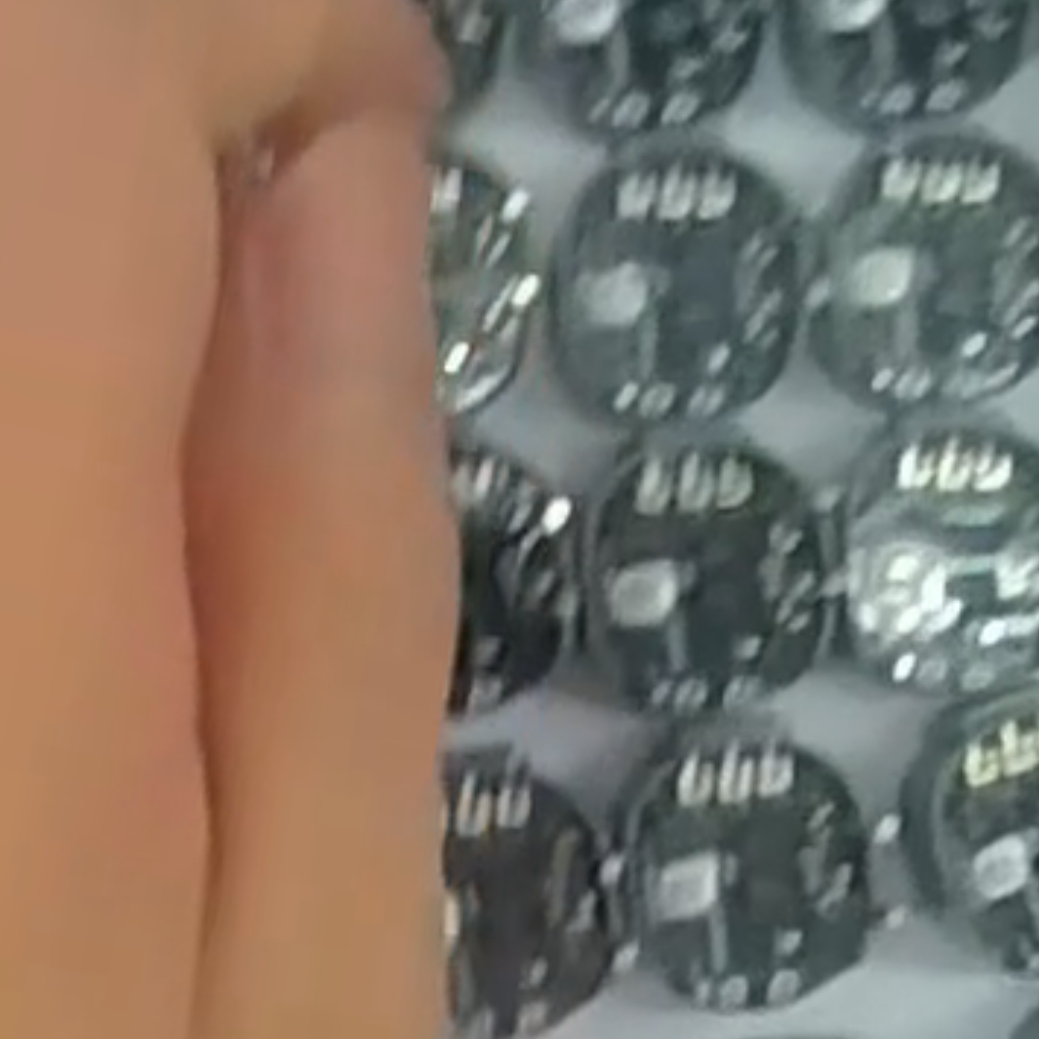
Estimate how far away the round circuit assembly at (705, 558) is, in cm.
22.0
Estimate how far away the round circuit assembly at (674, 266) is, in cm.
22.1
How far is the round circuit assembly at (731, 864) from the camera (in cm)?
21.8
